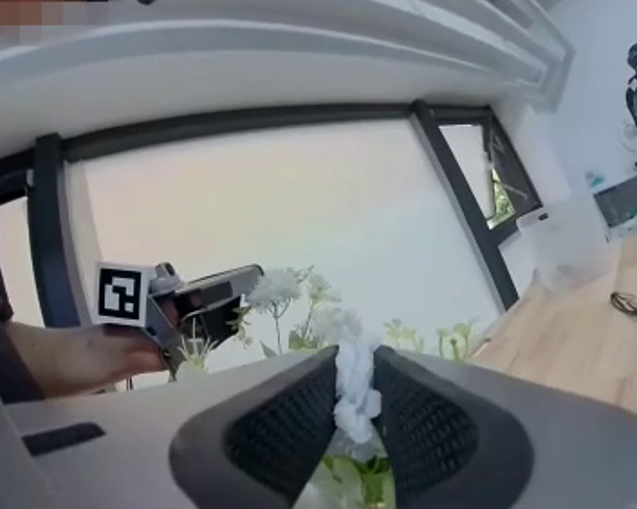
farther one between the spot at pixel (484, 295) and the spot at pixel (535, 161)	the spot at pixel (535, 161)
the spot at pixel (184, 100) depth estimate	30.4 in
the spot at pixel (271, 92) distance from viewpoint	35.2 in
viewer distance to the spot at pixel (145, 163)	33.1 in
the spot at pixel (506, 172) depth	68.1 in
depth reading for the spot at pixel (515, 363)	19.4 in
Euclidean distance the spot at pixel (271, 92) to the spot at pixel (506, 172)	72.3 in
